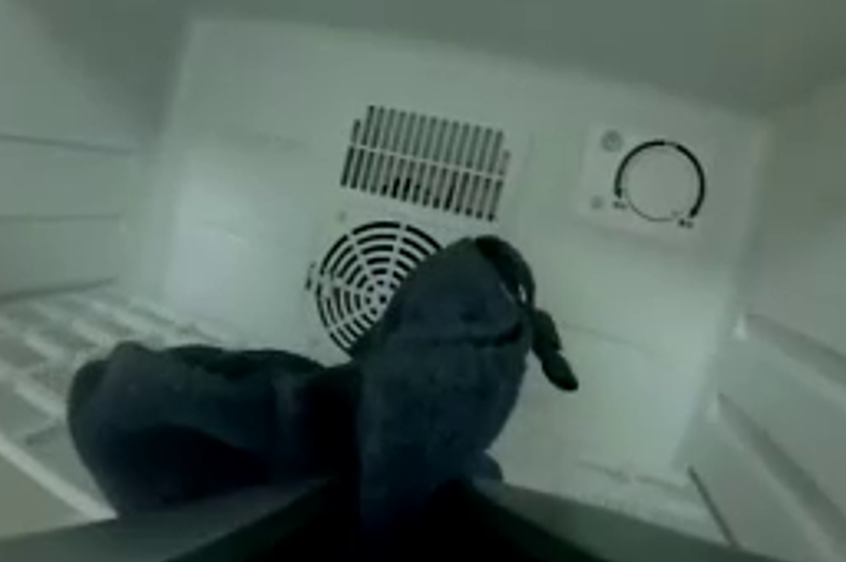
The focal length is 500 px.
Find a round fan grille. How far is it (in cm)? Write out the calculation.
Location: (365, 272)
Edge pixels: (322, 319), (403, 223)
Span in the image = √((403 − 322)² + (319 − 223)²) = 126 px
Real span ≈ 7.1 cm
Depth = focal length × real span ÷ span in the image = 500 × 7.1 ÷ 126 = 28.2 cm
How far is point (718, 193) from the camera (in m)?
0.224
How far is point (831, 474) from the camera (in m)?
0.117
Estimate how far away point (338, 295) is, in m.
0.272
